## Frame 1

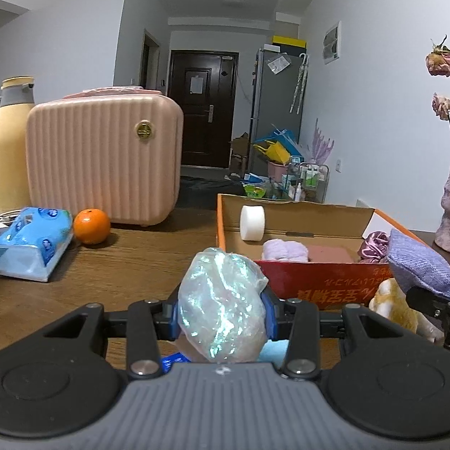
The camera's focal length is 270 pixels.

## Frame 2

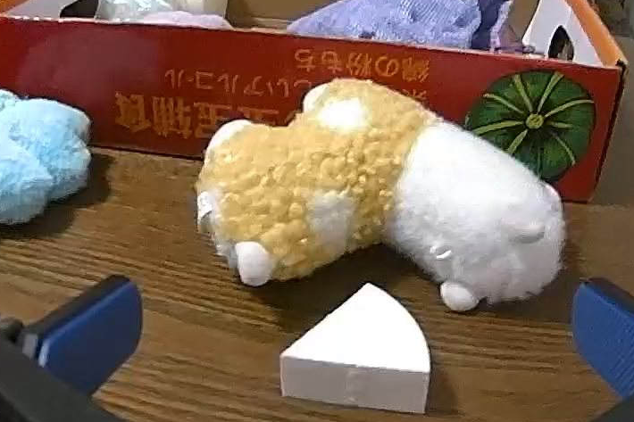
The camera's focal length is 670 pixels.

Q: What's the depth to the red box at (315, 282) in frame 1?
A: 0.286m
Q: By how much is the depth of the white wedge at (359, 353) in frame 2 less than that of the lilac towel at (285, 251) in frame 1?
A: 0.152m
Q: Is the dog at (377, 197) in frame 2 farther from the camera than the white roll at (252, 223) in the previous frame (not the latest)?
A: No
